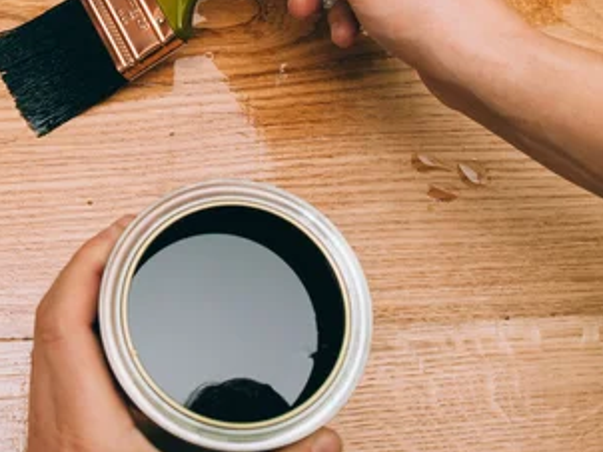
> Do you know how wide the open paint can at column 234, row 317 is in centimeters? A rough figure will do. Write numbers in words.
Eleven centimetres.
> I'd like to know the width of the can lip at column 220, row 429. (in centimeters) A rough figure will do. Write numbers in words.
Ten centimetres.
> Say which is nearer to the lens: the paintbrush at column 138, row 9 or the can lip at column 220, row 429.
The can lip.
